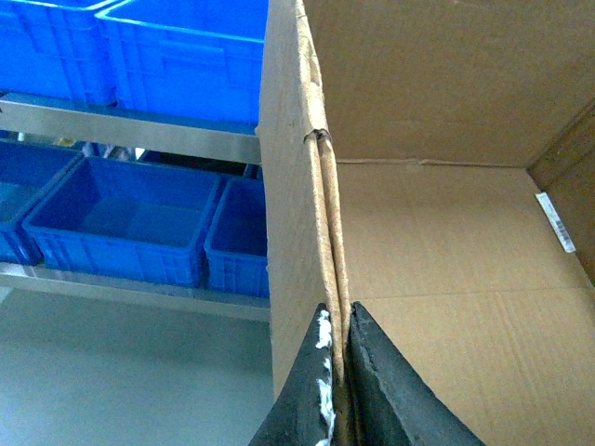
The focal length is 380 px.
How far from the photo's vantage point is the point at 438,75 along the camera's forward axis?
0.985 feet

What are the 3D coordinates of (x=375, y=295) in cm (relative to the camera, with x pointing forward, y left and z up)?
(30.4, -5.4, -5.2)

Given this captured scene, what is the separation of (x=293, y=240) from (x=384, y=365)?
69 millimetres

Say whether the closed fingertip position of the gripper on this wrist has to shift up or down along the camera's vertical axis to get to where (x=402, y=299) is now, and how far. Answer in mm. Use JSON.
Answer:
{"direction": "down", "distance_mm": 34}

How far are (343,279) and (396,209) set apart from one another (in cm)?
27.6

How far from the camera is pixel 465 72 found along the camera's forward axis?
0.981 feet

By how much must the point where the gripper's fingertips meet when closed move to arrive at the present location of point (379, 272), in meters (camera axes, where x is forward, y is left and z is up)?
(0.216, -0.052, -0.013)

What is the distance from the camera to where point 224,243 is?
1085 mm

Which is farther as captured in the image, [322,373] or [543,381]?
[543,381]

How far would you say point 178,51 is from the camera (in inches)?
24.18

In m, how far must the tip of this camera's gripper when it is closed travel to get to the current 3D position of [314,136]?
0.052

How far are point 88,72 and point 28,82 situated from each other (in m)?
0.123

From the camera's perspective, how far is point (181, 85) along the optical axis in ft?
2.153

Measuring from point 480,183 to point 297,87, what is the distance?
318mm

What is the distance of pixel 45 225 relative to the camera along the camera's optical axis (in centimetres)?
96.5

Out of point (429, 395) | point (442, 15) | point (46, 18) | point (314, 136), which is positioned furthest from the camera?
point (46, 18)

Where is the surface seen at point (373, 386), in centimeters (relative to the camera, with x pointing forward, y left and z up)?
(7.4, -1.3, -3.1)

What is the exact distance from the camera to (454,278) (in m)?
0.326

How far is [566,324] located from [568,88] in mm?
203

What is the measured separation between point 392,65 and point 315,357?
269 mm

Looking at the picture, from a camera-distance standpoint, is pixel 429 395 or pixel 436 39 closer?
pixel 429 395

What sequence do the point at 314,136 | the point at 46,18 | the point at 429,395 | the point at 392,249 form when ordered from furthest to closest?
the point at 46,18 → the point at 392,249 → the point at 314,136 → the point at 429,395

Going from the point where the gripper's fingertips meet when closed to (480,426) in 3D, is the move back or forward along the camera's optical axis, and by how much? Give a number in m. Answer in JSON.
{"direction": "forward", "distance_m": 0.162}

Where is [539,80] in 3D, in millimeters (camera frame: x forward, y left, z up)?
(312, -193, 125)

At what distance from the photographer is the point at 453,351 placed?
0.289 m

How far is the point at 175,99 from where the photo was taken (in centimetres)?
67.5

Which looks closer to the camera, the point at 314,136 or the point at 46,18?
the point at 314,136
